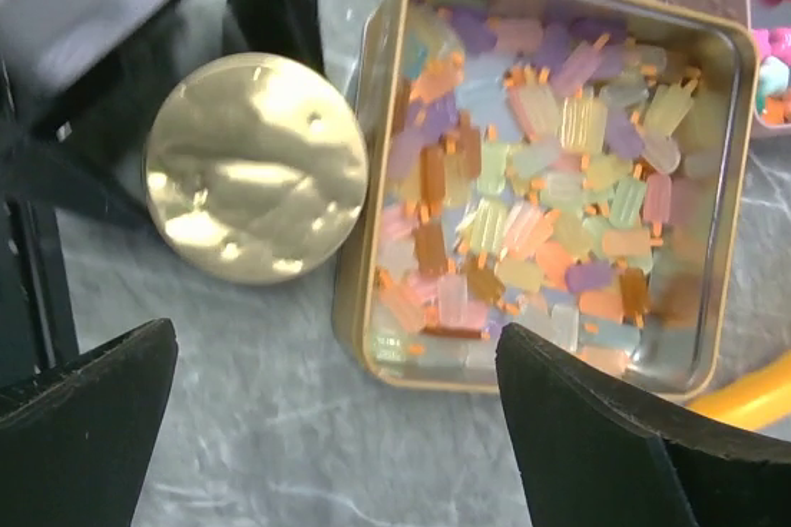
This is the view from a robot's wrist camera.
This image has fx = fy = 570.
- What gripper opening do I need for the round tin? A rough figure will do.
- 81 mm.
